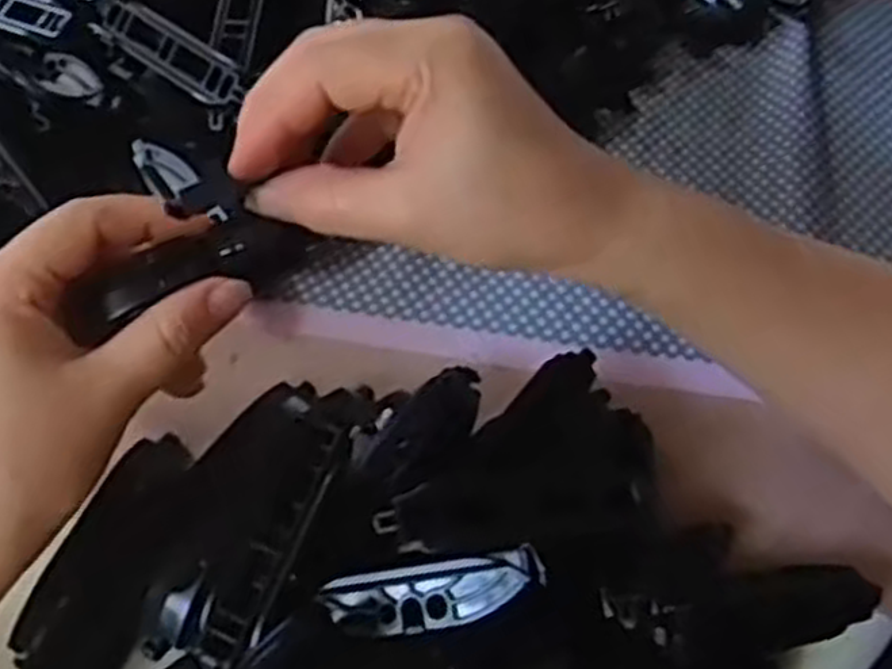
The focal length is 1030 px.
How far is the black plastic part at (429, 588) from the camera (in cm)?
29.8
